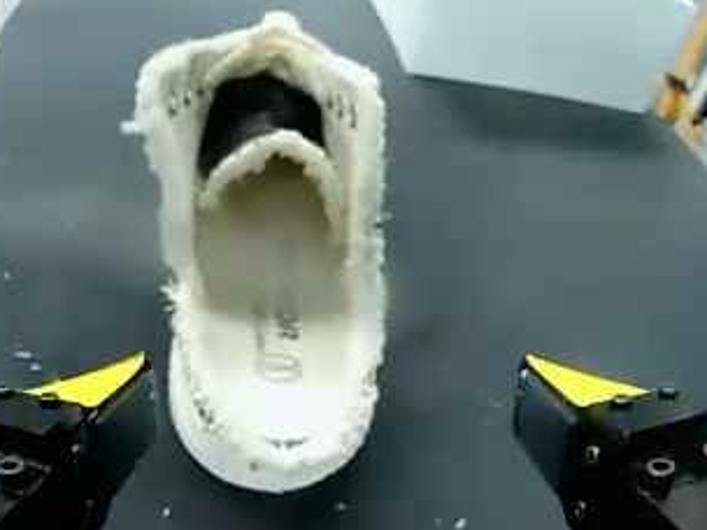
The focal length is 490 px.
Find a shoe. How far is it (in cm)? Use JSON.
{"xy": [273, 259], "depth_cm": 19.3}
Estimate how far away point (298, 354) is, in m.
0.171
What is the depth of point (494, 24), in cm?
38.7
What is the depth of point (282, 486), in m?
0.134
